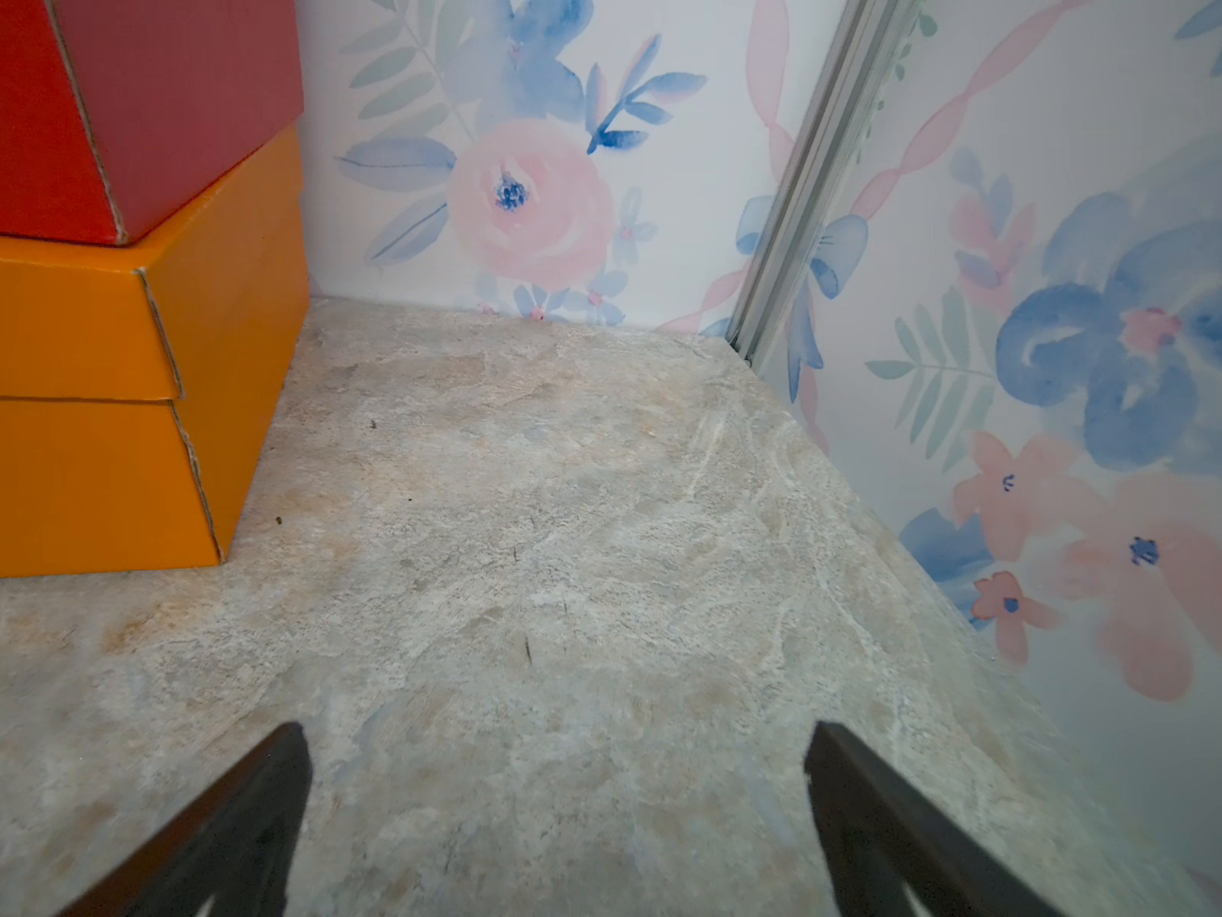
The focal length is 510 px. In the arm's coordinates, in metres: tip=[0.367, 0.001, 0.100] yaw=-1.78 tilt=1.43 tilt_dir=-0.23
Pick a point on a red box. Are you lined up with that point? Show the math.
Red box: at (32, 102)
Where the gripper would land, going straight down: below the image
Error right in the image ≈ -0.145 m
Error up in the image ≈ 0.096 m
Image right, in the arm's axes = (cos(yaw), sin(yaw)) = (cos(-1.78), sin(-1.78)) = (-0.208, -0.978)
Image up, in the arm's axes = (-sin(yaw), cos(yaw)) = (0.978, -0.208)
Move = error right × image right + error up × image up = -0.145 × (-0.208, -0.978) + 0.096 × (0.978, -0.208) = (0.124, 0.122) m
New position = tip + move = (0.367, 0.001) + (0.124, 0.122) = (0.491, 0.123) m
Length of the move = √(0.124² + 0.122²) = 0.174 m
Lined up (within 0.02 m)? 0.174 ≥ 0.02, so no
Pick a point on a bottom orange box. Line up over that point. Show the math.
Bottom orange box: at (48, 396)
Where the gripper would land, going straight down: below the image
Error right in the image ≈ -0.161 m
Error up in the image ≈ 0.086 m
Image right, in the arm's axes = (cos(yaw), sin(yaw)) = (cos(-1.78), sin(-1.78)) = (-0.208, -0.978)
Image up, in the arm's axes = (-sin(yaw), cos(yaw)) = (0.978, -0.208)
Move = error right × image right + error up × image up = -0.161 × (-0.208, -0.978) + 0.086 × (0.978, -0.208) = (0.118, 0.140) m
New position = tip + move = (0.367, 0.001) + (0.118, 0.140) = (0.485, 0.141) m
Length of the move = √(0.118² + 0.140²) = 0.183 m
Lined up already (within 0.02 m)? 0.183 ≥ 0.02, so no
